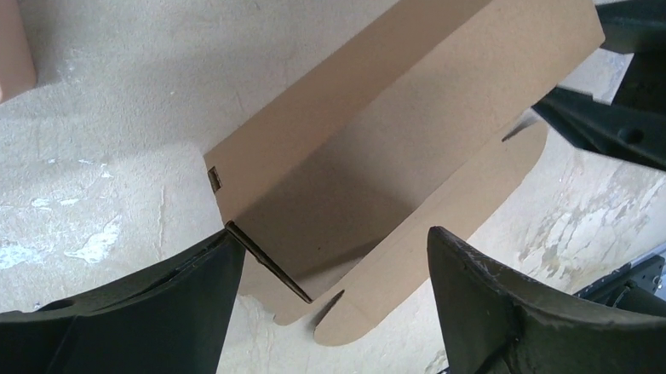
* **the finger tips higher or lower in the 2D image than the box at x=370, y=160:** Lower.
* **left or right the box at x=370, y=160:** Right.
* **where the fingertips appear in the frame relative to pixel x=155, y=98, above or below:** Below.
